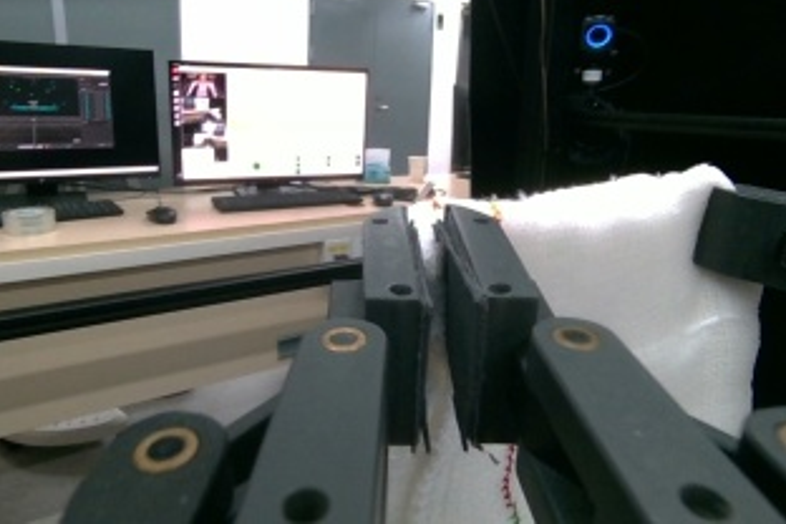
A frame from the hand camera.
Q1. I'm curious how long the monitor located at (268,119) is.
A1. Estimated 0.59 metres.

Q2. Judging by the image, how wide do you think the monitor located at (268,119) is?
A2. About 0.36 metres, judging by the image.

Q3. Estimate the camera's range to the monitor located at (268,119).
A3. About 1.66 metres from the camera.

